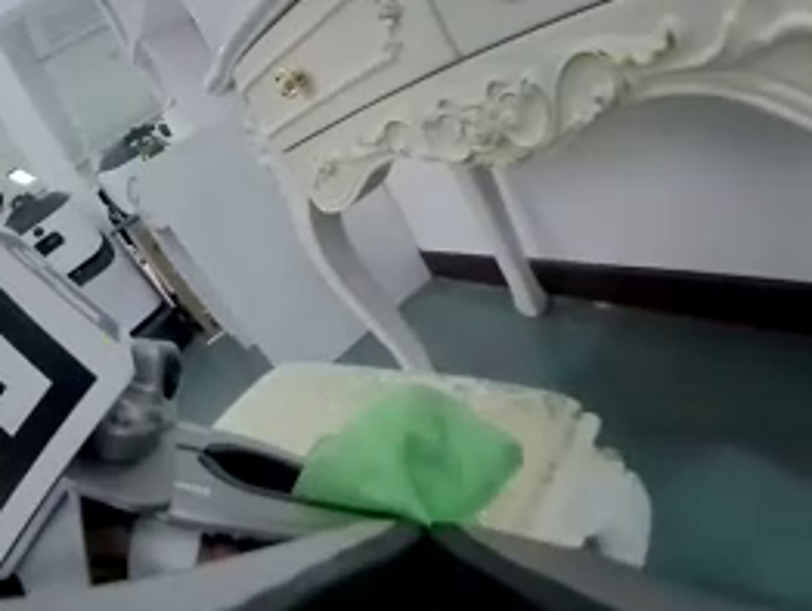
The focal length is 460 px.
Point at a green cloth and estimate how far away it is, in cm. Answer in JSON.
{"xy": [419, 457], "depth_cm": 18.6}
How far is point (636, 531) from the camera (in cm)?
33.7
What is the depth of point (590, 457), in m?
0.28
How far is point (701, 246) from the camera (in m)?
0.76
